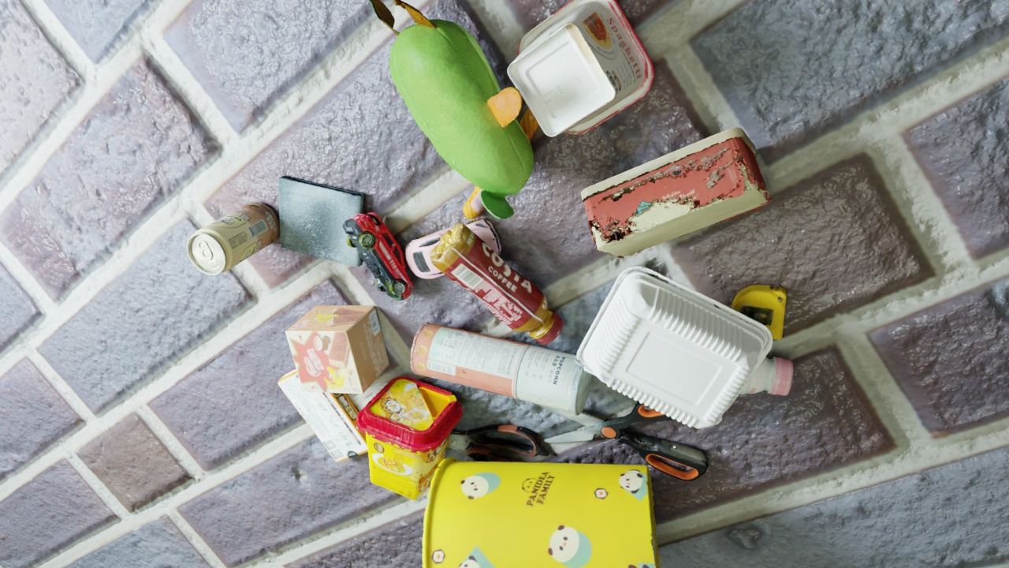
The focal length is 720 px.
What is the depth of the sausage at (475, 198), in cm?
80.5
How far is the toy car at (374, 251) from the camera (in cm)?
88.6
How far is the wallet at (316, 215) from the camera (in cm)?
91.6
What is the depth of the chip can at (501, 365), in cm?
88.1
